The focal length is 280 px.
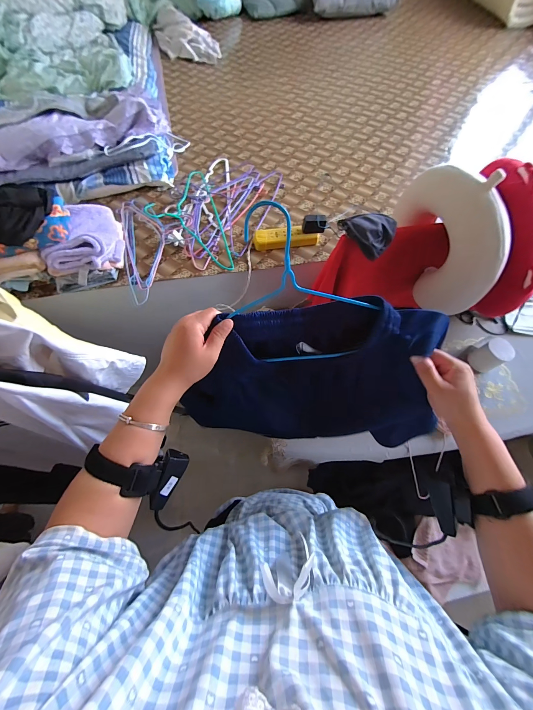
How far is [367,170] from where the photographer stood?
1.076 m

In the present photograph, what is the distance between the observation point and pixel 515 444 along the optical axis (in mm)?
1011

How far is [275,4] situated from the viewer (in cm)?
168.0

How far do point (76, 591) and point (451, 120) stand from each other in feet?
6.129

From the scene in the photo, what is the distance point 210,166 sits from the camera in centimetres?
107.4

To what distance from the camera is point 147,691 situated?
17.8cm

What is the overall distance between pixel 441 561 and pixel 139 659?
1.017m

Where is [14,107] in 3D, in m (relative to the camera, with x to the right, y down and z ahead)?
(-0.929, -0.915, 1.029)

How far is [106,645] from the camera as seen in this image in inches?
7.90

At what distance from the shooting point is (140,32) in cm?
147.7

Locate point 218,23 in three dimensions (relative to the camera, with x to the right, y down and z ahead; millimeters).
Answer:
(-292, -2032, 1705)

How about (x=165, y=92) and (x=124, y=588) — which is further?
(x=165, y=92)

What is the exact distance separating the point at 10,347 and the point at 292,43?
215.7 cm

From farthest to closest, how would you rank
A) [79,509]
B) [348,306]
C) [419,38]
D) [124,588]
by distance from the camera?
1. [419,38]
2. [348,306]
3. [79,509]
4. [124,588]

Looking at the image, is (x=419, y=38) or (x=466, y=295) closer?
(x=466, y=295)

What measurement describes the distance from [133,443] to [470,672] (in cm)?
34.8

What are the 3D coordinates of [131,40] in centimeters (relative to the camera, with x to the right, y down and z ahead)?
(-68.1, -158.9, 140.7)

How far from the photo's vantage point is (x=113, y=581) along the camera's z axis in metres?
0.239

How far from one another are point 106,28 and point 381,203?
1672mm

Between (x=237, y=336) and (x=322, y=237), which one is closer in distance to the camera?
(x=237, y=336)

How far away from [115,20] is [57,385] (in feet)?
6.629

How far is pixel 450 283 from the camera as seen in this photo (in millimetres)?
625

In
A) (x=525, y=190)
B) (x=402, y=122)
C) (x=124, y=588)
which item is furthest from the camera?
(x=402, y=122)
